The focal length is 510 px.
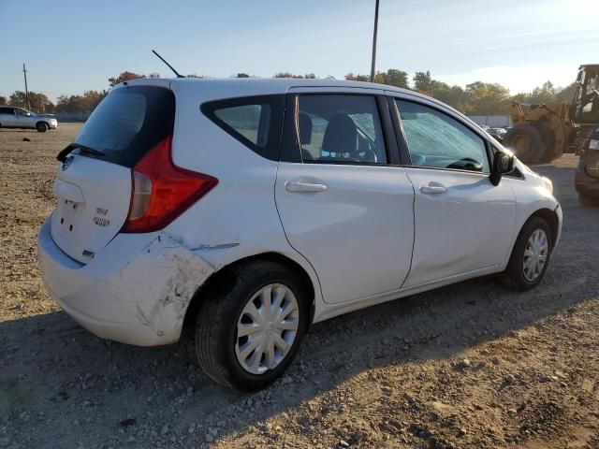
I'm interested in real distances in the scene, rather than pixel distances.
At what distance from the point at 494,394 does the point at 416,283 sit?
0.92 metres

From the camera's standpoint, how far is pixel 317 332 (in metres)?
3.65

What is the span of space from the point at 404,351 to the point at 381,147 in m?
1.36

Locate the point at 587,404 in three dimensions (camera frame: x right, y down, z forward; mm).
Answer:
(1580, 989, 2789)

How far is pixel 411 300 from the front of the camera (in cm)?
425

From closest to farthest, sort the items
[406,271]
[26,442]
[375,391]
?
[26,442], [375,391], [406,271]

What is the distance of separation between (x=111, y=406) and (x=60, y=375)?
0.49 metres

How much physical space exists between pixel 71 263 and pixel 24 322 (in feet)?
4.24

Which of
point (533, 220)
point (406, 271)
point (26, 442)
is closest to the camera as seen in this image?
point (26, 442)

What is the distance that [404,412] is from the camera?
2.69 meters

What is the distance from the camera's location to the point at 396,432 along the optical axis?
254cm

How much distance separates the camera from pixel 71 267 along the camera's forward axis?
2691mm

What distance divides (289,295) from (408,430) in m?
0.93

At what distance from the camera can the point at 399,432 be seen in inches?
99.7

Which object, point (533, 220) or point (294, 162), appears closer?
point (294, 162)

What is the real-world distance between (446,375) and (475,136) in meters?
1.95

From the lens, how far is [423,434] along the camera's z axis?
2520 millimetres

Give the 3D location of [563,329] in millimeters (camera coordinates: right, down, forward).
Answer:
(1947, 775, 3740)

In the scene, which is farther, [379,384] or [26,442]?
[379,384]

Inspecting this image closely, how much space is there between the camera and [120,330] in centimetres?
258

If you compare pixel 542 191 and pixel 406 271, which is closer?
pixel 406 271

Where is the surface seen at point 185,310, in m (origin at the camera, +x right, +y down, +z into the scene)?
(-0.57, 0.43, 2.55)

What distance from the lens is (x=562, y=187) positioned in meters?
11.6
